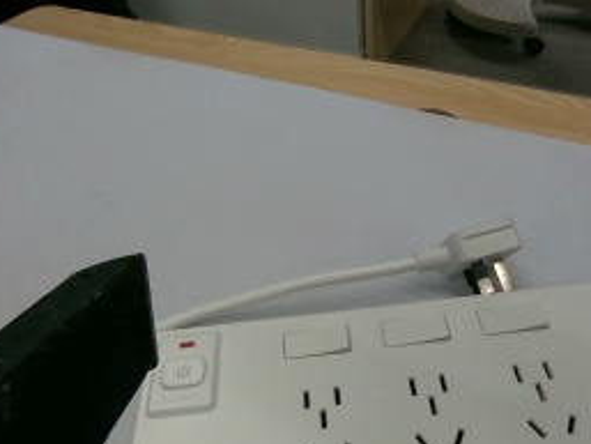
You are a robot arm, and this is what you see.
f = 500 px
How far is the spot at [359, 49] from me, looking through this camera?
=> About 153.1 cm.
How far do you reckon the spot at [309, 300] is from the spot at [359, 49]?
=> About 139.9 cm.
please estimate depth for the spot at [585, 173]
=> About 30.9 cm.
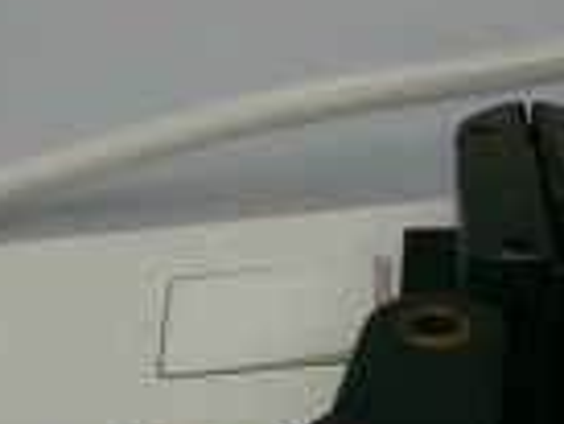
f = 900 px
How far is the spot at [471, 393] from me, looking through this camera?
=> About 6.3 cm.
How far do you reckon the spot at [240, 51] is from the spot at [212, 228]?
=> About 6.1 cm.
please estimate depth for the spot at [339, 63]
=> About 17.1 cm.
